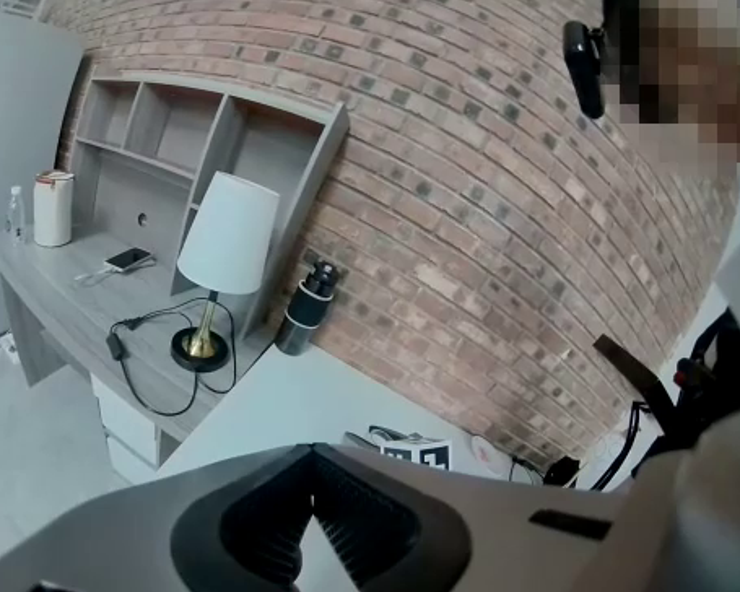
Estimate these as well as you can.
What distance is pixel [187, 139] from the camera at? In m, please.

Close to 0.546 m.

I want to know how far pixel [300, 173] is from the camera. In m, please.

Close to 0.585 m.

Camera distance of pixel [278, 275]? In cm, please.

Estimated at 63.9 cm.

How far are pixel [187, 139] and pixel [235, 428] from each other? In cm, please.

My estimate is 80.2 cm.

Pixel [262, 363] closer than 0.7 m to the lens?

Yes.

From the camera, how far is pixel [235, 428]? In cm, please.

Estimated at 34.3 cm.

